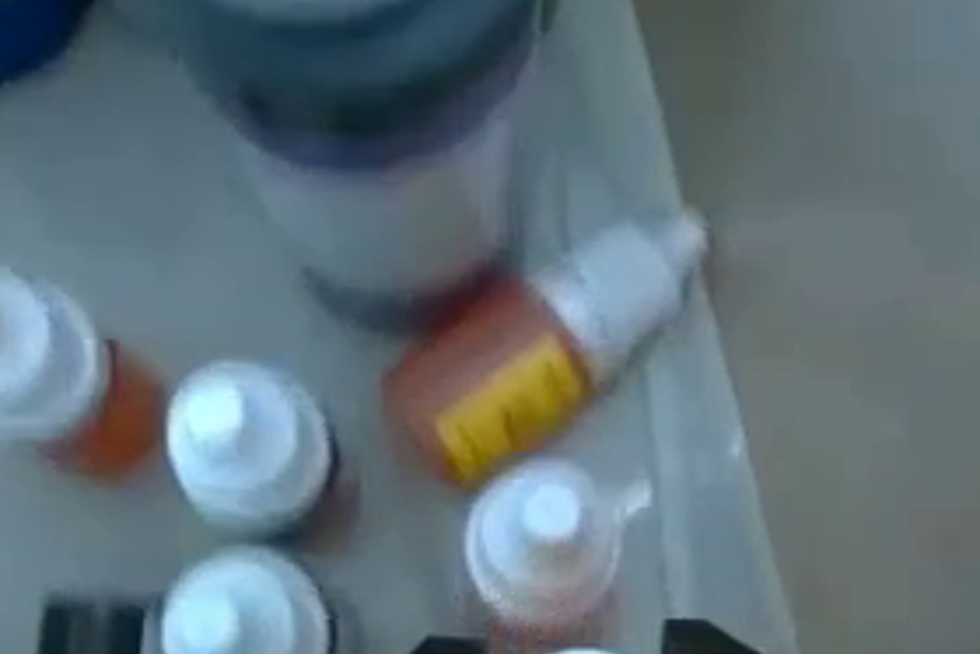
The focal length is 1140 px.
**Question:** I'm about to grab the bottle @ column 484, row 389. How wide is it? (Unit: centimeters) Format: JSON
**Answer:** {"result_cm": 1.7}

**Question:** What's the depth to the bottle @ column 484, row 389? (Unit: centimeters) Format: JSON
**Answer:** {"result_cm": 14.5}

